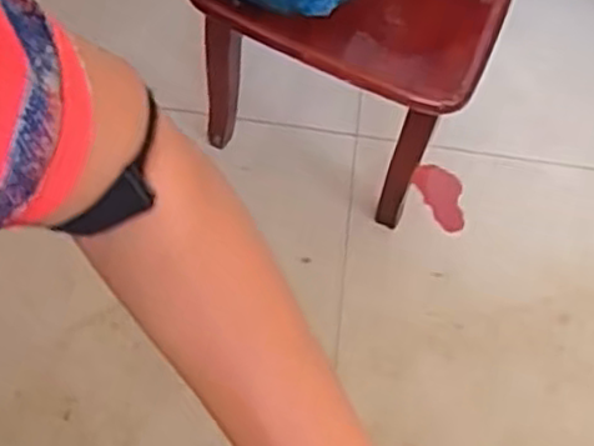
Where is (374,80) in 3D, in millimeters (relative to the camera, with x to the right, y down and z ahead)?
(108, -200, 1151)

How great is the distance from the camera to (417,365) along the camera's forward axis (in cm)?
141.9

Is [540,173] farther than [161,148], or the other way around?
[540,173]

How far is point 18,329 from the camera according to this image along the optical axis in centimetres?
135.2

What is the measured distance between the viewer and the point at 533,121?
66.59 inches

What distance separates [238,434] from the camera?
368 mm

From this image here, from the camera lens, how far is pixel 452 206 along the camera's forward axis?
1.584 m

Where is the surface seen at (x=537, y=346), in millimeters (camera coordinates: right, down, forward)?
(405, 205, 1452)

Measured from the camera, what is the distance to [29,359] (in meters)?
1.341

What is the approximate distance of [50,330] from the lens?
137.2 centimetres

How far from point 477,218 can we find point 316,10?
24.51 inches

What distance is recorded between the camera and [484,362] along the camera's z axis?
1.434 meters

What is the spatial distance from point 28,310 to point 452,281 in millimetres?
731

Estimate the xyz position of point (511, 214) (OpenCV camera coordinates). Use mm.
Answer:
(405, -20, 1599)

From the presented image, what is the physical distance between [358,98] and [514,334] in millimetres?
521

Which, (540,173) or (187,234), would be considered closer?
(187,234)

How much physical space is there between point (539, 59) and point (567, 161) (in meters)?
0.243

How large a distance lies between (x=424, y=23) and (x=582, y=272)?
575 millimetres

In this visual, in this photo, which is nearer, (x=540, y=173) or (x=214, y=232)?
(x=214, y=232)

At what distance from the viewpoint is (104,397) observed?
135.4 cm

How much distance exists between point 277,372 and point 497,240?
4.132 feet
